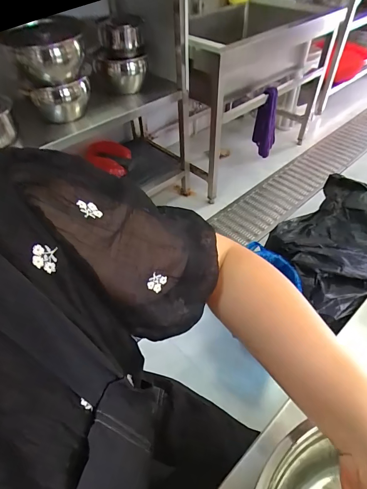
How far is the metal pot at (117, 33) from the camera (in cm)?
126.4
